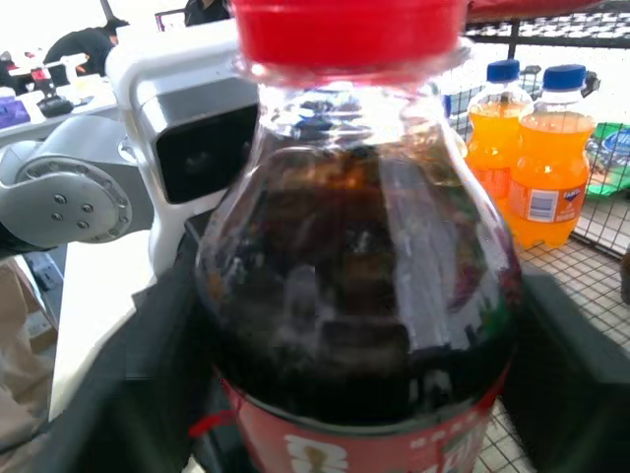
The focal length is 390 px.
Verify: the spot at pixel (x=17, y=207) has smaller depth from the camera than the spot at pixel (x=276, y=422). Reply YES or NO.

NO

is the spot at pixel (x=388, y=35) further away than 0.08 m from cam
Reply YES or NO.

NO

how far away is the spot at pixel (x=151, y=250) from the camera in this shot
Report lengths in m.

About 0.130 m

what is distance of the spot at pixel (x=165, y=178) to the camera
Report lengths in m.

About 0.103 m

